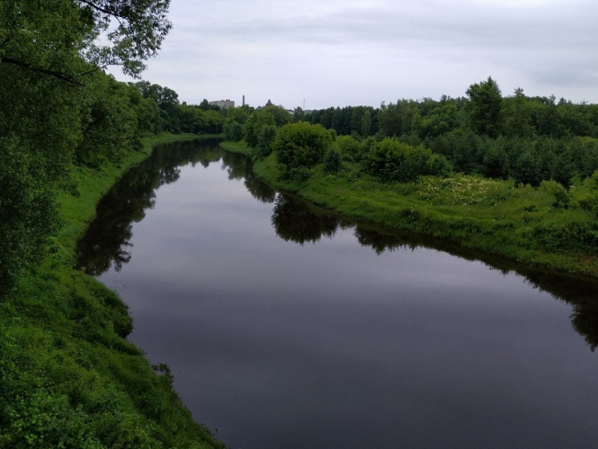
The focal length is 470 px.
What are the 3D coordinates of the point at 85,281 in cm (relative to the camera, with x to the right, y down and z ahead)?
(-847, 225, 1854)

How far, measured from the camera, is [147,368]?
1395 centimetres

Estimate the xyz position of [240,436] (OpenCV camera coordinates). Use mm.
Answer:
(-1508, 5476, 12042)

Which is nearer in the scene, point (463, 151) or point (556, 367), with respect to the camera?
point (556, 367)

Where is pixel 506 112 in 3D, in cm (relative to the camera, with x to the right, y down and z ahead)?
(2724, -1462, 6166)

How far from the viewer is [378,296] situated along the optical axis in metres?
21.8

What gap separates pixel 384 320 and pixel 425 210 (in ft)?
58.7

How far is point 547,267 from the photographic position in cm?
2655

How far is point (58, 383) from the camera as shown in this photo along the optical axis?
10190mm

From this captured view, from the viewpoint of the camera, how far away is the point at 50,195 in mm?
10388

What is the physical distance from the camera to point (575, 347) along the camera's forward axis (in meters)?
17.7

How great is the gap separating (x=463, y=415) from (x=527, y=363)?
4.55 m

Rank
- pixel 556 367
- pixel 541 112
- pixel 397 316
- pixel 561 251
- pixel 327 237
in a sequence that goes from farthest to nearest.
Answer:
pixel 541 112, pixel 327 237, pixel 561 251, pixel 397 316, pixel 556 367

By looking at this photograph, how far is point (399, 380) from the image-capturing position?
14.8 meters

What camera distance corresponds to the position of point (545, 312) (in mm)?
20774

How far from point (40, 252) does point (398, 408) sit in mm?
10294

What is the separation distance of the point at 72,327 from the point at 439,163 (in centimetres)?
3534

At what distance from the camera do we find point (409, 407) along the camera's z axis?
44.3 feet

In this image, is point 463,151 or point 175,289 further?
point 463,151

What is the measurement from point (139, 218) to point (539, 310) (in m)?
27.1

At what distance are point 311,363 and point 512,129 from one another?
55.5m

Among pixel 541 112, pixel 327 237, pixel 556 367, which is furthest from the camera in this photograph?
pixel 541 112

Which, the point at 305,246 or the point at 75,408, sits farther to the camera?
the point at 305,246
